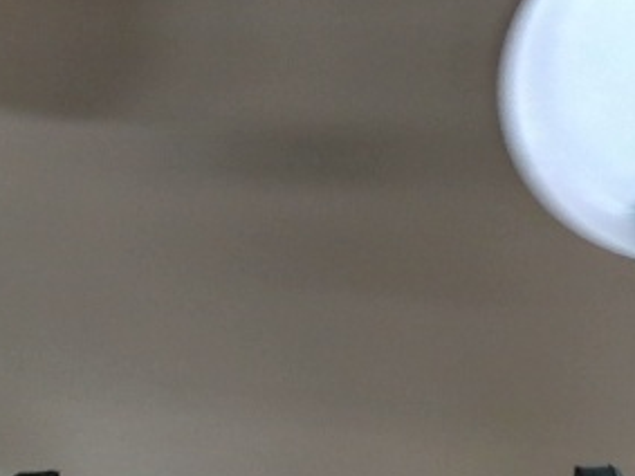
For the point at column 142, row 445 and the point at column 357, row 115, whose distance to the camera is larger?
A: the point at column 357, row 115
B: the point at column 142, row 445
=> B
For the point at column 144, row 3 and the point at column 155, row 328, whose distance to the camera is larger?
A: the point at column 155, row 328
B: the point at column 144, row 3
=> A
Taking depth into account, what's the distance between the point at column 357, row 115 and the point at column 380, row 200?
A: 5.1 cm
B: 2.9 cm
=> A
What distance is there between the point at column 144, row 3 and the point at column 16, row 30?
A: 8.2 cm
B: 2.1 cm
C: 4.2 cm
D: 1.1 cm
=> A
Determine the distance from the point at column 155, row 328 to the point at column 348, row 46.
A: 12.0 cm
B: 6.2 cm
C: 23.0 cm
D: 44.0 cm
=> C
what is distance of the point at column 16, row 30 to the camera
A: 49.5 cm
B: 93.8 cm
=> A
